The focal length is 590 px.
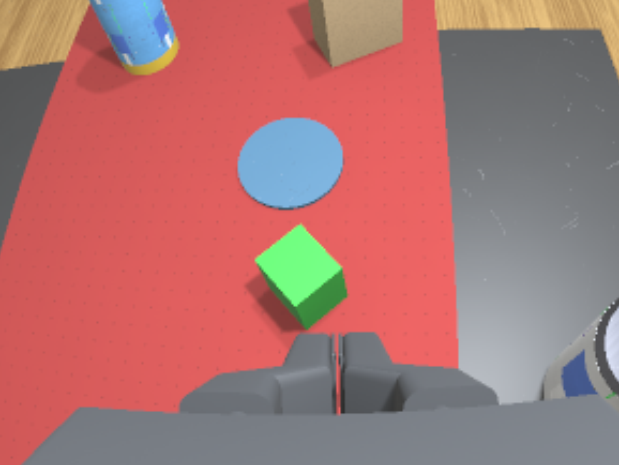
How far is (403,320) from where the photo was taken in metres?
0.416

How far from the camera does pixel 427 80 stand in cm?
50.7

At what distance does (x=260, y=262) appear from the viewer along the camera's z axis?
0.390 meters

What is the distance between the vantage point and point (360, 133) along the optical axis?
1.609 ft

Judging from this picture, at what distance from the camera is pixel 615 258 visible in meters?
0.412

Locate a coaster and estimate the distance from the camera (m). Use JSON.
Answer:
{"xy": [290, 163], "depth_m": 0.481}

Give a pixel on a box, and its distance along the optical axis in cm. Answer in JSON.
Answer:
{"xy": [356, 3], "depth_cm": 46.7}

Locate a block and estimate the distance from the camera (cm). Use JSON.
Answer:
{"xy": [303, 277], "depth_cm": 38.2}

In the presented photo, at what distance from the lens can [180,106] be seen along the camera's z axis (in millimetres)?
529

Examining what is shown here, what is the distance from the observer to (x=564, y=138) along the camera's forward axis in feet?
1.522
